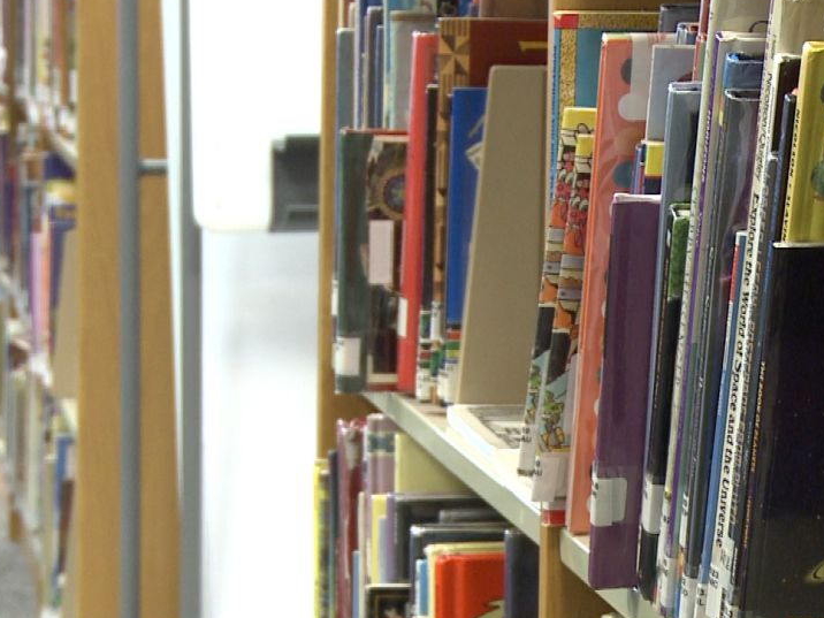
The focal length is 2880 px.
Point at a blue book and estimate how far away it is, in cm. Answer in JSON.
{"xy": [463, 190], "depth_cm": 204.9}
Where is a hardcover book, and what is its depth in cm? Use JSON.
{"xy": [595, 237], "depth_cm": 167.1}
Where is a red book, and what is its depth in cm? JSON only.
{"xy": [414, 206], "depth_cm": 207.8}
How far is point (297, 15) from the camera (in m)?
2.697
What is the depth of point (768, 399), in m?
1.438
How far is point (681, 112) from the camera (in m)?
1.540
